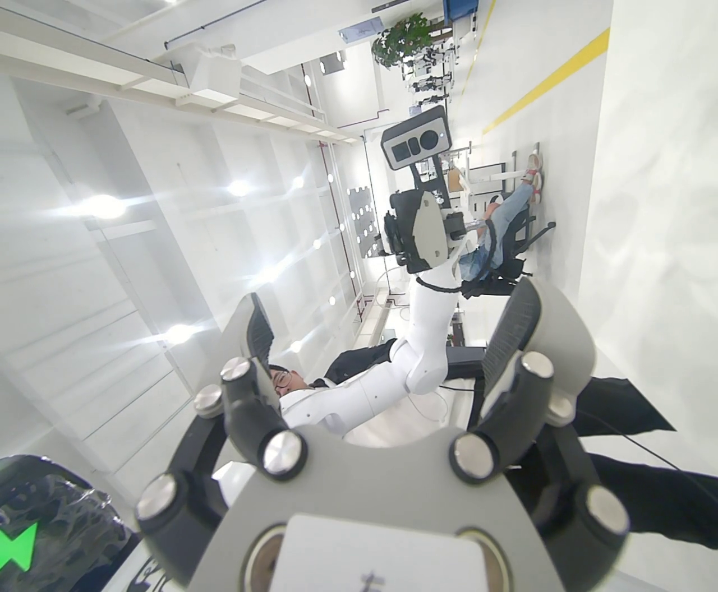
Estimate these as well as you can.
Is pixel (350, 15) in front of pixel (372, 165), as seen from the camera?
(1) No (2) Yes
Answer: 2
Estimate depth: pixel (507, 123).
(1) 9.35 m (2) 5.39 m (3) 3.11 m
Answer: 3
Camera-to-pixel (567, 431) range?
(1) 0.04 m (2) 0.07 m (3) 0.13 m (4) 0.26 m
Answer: 2
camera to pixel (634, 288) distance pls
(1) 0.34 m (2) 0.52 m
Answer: 1
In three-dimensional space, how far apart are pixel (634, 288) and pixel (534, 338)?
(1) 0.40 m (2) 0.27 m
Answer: 1
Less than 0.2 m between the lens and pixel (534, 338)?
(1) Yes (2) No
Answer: 1
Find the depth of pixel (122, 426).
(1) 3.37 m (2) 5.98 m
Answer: 1
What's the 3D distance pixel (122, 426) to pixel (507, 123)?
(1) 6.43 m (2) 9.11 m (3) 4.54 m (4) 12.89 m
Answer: 1
